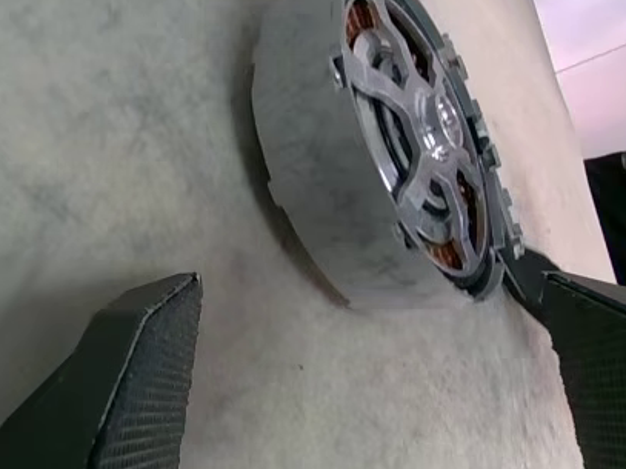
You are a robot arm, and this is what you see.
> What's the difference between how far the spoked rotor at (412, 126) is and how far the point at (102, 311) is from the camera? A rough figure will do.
2 inches.
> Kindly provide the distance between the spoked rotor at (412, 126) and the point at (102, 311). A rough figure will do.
3 inches.
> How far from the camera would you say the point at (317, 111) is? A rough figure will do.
4 inches.
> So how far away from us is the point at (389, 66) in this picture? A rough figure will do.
6 inches.
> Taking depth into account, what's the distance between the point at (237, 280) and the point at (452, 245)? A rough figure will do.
2 inches.
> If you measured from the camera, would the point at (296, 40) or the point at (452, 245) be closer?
The point at (296, 40).
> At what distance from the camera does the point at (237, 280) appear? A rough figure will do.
4 inches.
